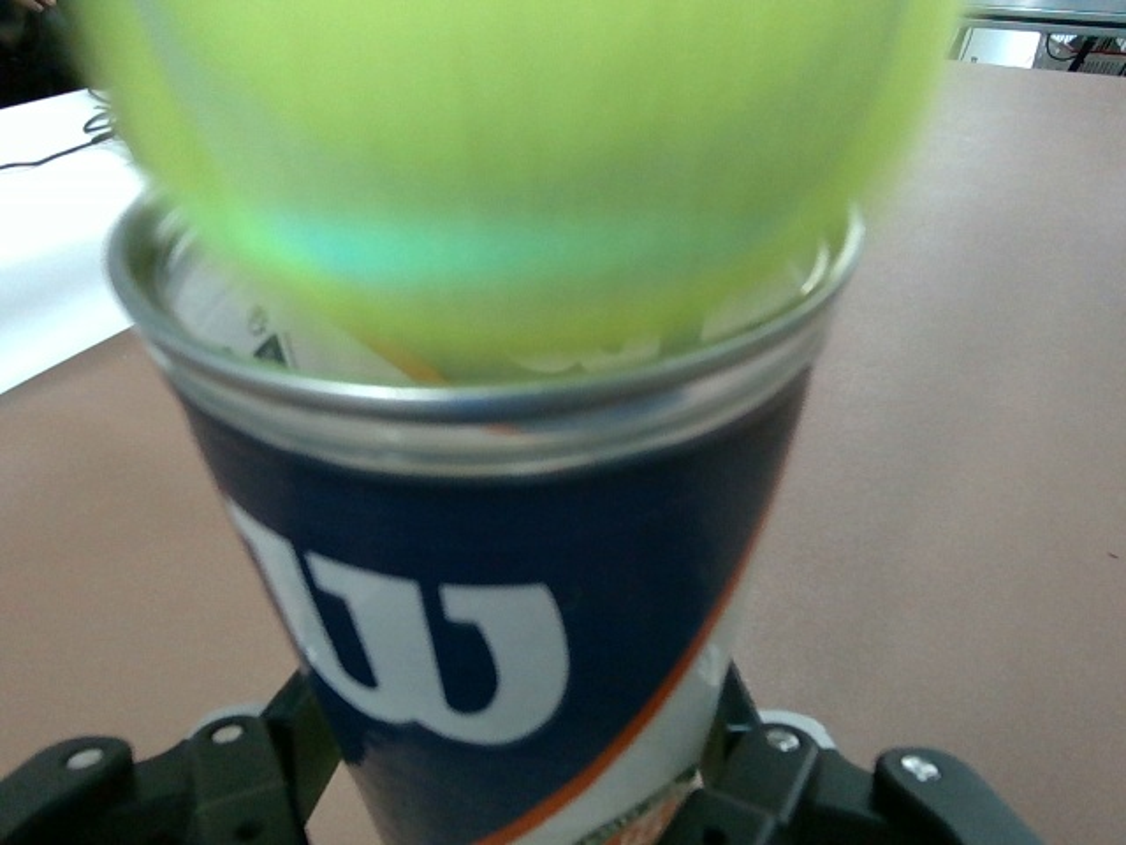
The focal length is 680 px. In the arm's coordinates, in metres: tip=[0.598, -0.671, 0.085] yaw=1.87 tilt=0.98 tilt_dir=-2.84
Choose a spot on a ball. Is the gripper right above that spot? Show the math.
Ball: pixel (486, 183)
Going straight down, the gripper lands at: (542, 830)
Offset right in the picture ~ 0.003 m
Offset up in the picture ~ -0.010 m (as if seen from straight overhead; perspective puts the point's pixel above the landing spot)
Picture right, in the arm's axes = (cos(yaw), sin(yaw)) = (cos(1.87), sin(1.87)) = (-0.295, 0.956)
Picture up, in the arm's axes = (-sin(yaw), cos(yaw)) = (-0.956, -0.295)
Move = offset right * picture right + offset up * picture up = 0.003 * (-0.295, 0.956) + (-0.010) * (-0.956, -0.295) = (0.009, 0.006) m
Target = tip + move = (0.598, -0.671) + (0.009, 0.006) = (0.607, -0.665) m
Distance to move = sqrt(0.009**2 + 0.006**2) = 0.011 m
Lined up (within 0.02 m)? 0.011 < 0.02, so yes
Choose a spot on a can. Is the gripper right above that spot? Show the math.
Can: pixel (502, 564)
Going straight down, the gripper lands at: (542, 830)
Offset right in the picture ~ 0.005 m (as if seen from straight overhead; perspective puts the point's pixel left of the landing spot)
Offset up in the picture ~ -0.041 m (as if seen from straight overhead; perspective puts the point's pixel above the landing spot)
Picture right, in the arm's axes = (cos(yaw), sin(yaw)) = (cos(1.87), sin(1.87)) = (-0.295, 0.956)
Picture up, in the arm's axes = (-sin(yaw), cos(yaw)) = (-0.956, -0.295)
Move = offset right * picture right + offset up * picture up = 0.005 * (-0.295, 0.956) + (-0.041) * (-0.956, -0.295) = (0.038, 0.017) m
Target = tip + move = (0.598, -0.671) + (0.038, 0.017) = (0.636, -0.654) m
Distance to move = sqrt(0.038**2 + 0.017**2) = 0.042 m
Lined up (within 0.02 m)? 0.042 >= 0.02, so no
